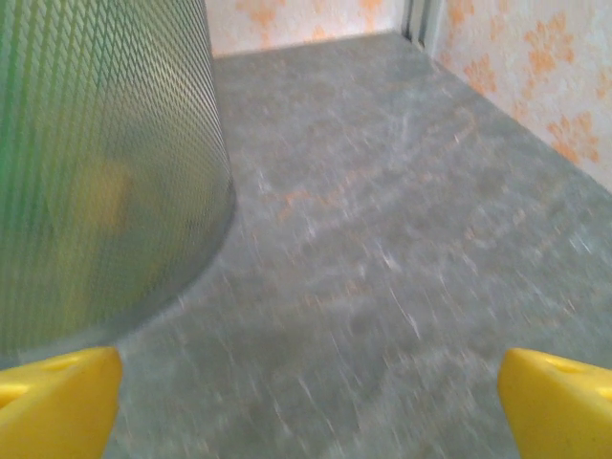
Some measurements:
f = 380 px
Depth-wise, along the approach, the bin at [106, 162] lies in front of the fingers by 59 mm.
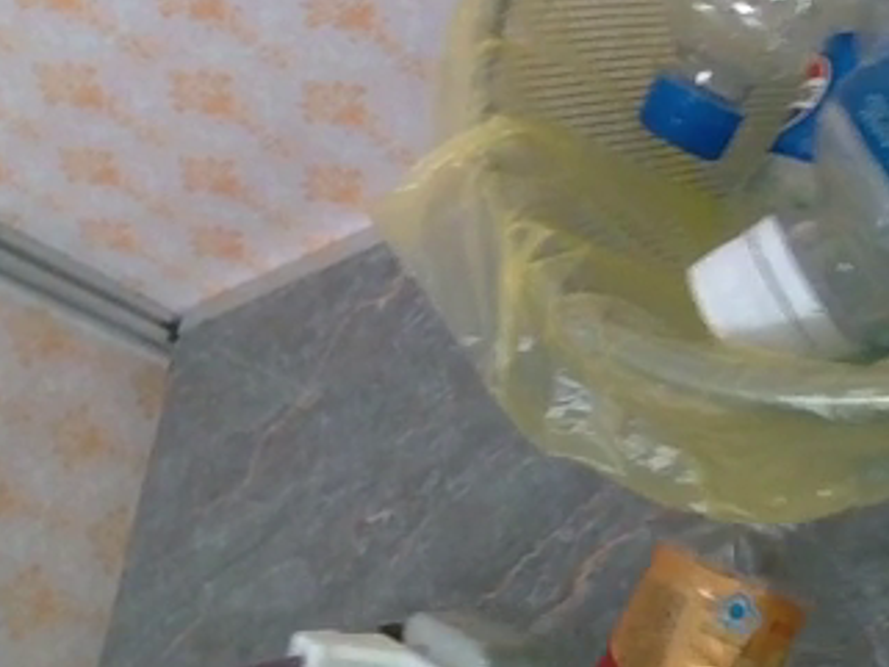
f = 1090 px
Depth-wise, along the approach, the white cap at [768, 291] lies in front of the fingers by 115 mm.
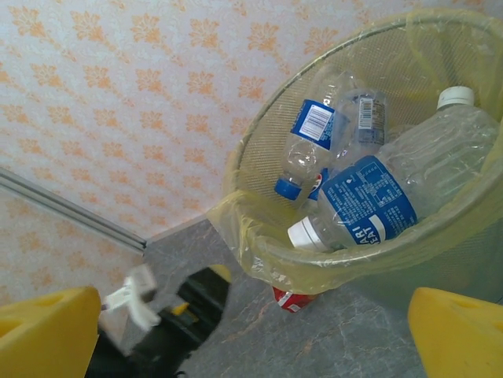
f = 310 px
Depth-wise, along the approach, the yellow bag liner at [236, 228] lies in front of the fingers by 172 mm.
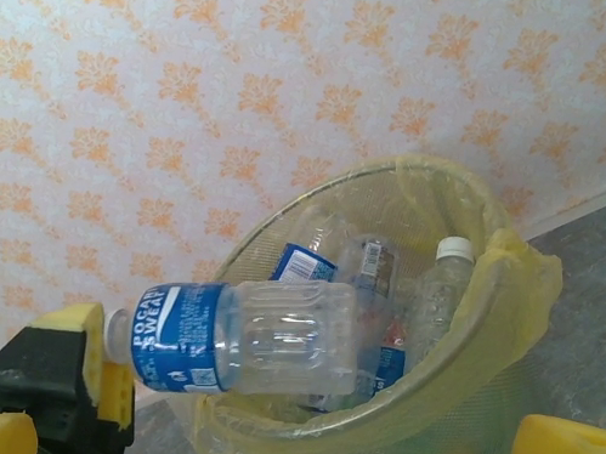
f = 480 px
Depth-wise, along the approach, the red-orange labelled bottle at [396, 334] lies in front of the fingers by 268 mm.
